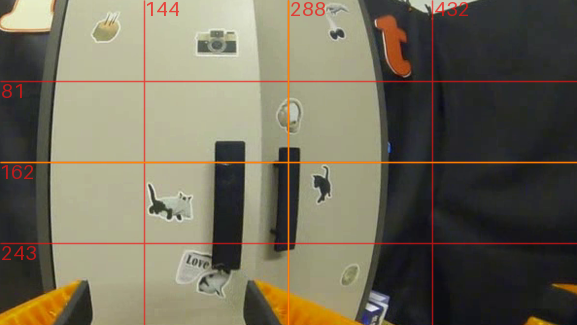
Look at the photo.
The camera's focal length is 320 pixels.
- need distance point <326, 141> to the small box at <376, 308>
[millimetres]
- 360 mm
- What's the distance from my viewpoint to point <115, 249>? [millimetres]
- 283 mm
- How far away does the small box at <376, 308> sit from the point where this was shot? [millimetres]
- 507 mm
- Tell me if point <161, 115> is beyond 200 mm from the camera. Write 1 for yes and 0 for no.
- 1
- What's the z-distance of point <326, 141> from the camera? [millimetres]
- 443 mm
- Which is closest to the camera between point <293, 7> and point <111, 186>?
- point <111, 186>
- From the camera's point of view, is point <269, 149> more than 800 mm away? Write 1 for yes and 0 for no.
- 0
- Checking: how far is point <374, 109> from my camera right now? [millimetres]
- 490 mm
